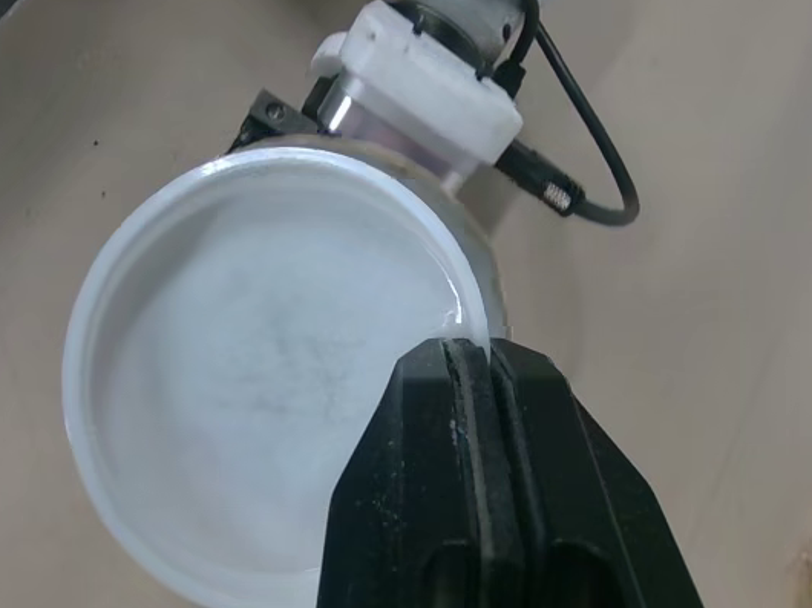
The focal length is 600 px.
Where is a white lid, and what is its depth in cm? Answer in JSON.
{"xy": [247, 316], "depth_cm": 10.9}
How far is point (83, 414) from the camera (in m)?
0.099
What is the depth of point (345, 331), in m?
0.108
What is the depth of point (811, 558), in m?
0.339
